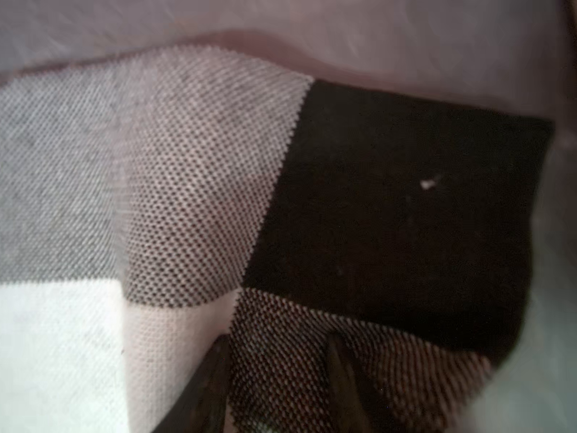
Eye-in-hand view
Is the gripper pointing at the fabric @ (x=217, y=203) tightly enough, meaning within 4cm?
Answer:
no
what's the forward distance to the fabric @ (x=217, y=203) from the fingertips along the approach axis
I need it in centimetres.
Answer:
1.7cm
